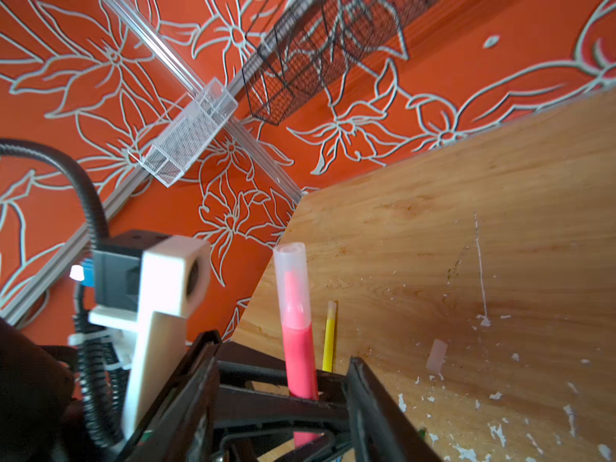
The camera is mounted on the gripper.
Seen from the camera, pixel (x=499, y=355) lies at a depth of 32 centimetres.
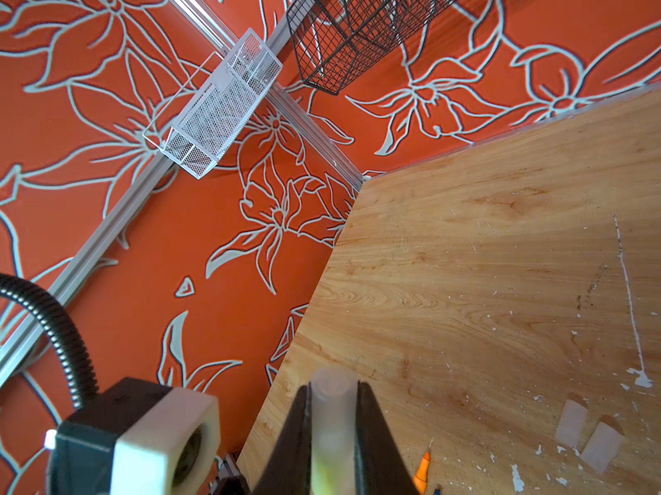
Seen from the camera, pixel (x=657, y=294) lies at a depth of 26 centimetres.
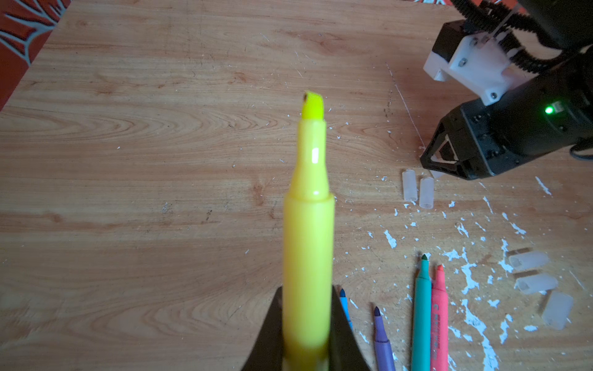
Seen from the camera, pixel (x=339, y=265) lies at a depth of 23 centimetres.
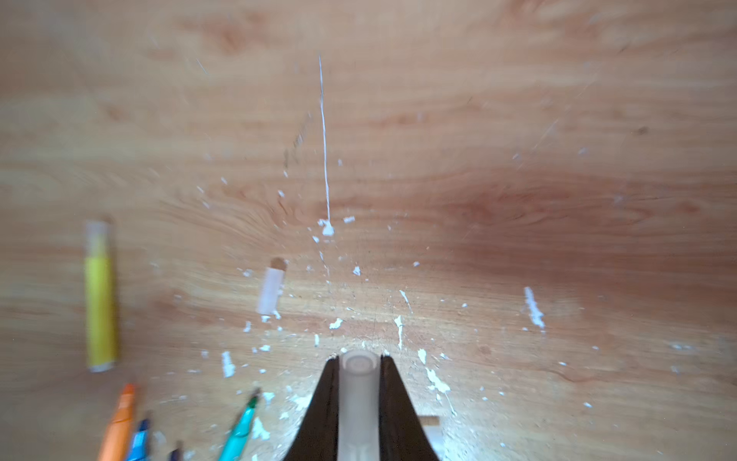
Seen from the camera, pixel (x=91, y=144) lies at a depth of 30 centimetres.
